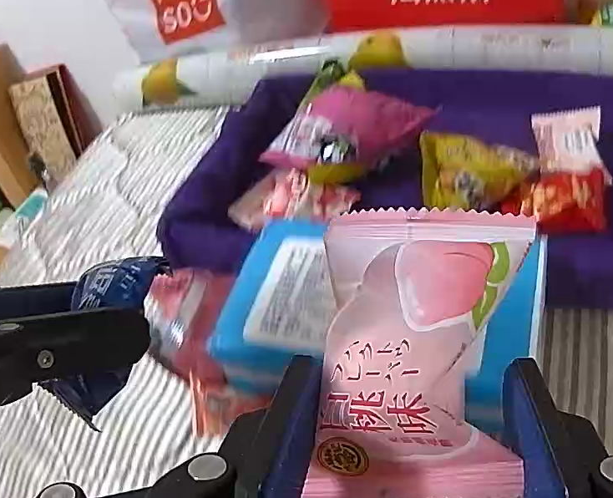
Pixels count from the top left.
depth reading for the spot at <429, 246> ... 4 inches
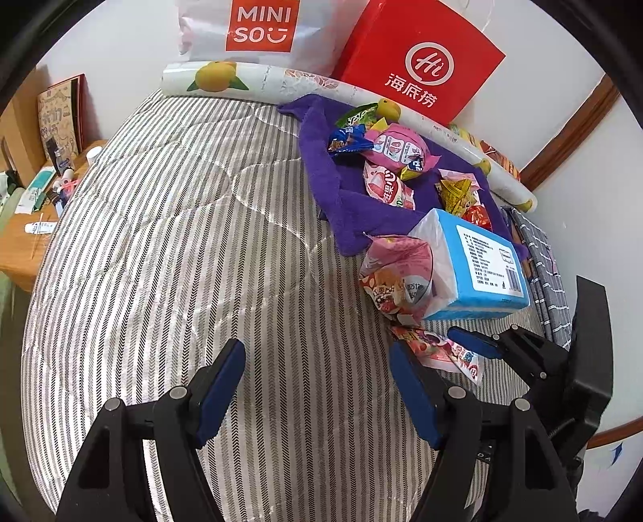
depth reading for the spot at <152, 382> ... 5 inches
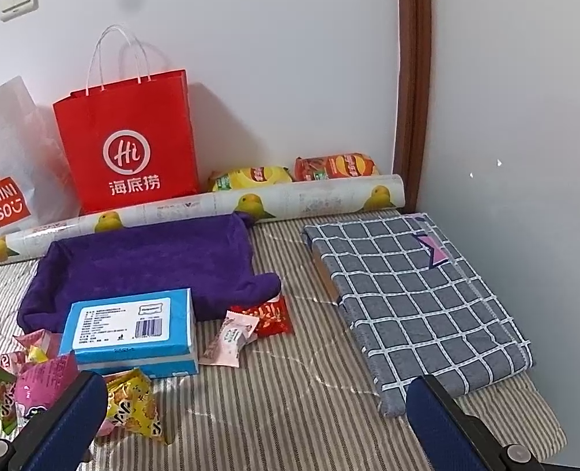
depth reading for the spot at <535, 289> ... 18 inches
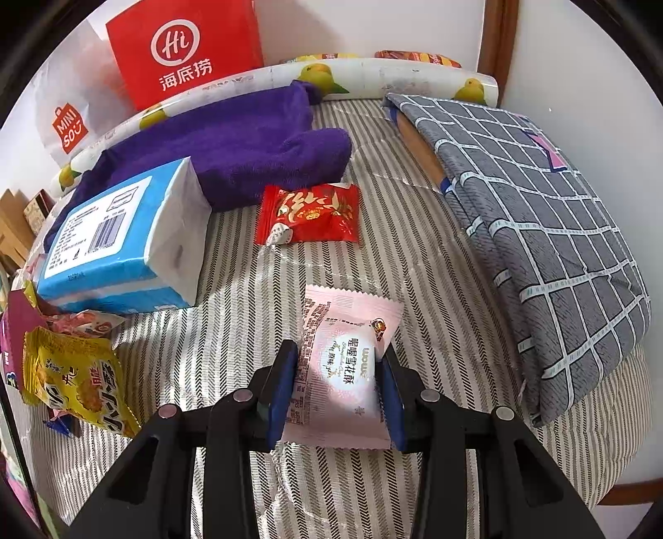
depth reading for the spot at <348, 324> ... 5 inches
